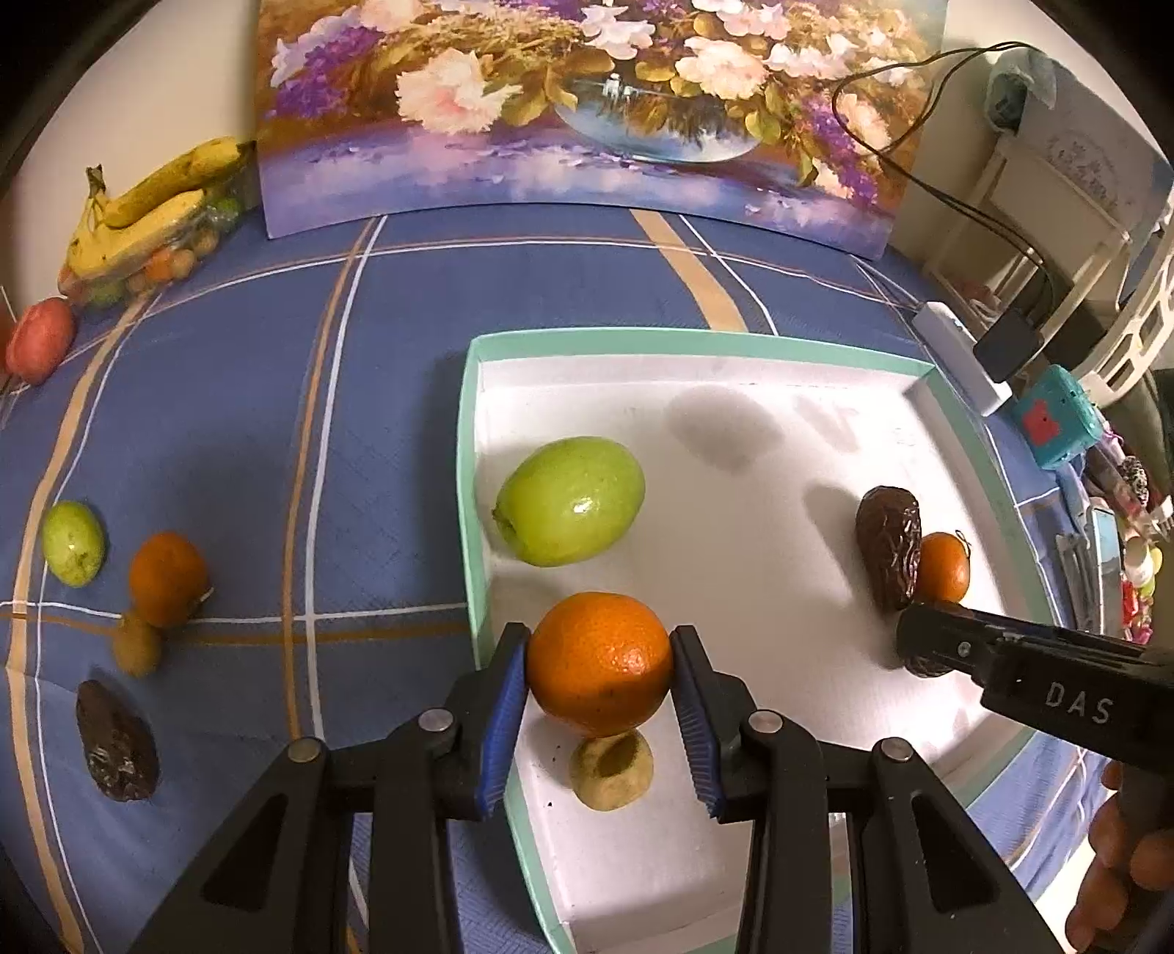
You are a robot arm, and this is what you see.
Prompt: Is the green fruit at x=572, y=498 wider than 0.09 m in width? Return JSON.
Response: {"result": false}

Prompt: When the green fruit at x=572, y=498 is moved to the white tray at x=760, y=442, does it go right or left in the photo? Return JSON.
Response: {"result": "right"}

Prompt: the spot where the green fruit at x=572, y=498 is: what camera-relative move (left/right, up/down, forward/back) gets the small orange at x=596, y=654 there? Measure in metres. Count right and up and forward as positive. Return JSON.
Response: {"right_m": -0.007, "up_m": 0.036, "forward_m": 0.033}

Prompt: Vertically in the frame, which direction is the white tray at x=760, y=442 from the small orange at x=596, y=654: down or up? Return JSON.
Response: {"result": "up"}

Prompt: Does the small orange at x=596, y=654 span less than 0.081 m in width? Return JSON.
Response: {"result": true}

